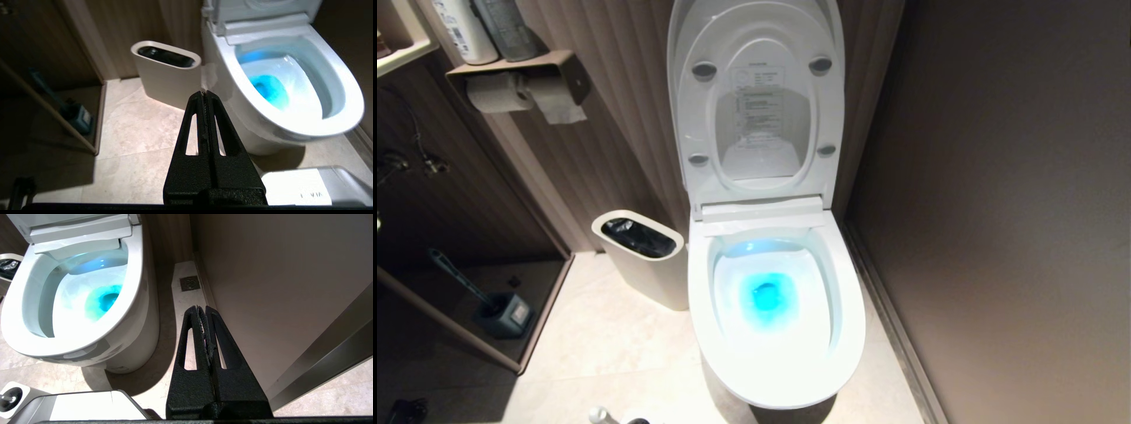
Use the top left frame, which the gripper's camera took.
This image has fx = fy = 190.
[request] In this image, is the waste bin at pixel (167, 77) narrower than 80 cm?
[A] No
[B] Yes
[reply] B
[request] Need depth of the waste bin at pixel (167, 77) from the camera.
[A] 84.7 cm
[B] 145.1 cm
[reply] A
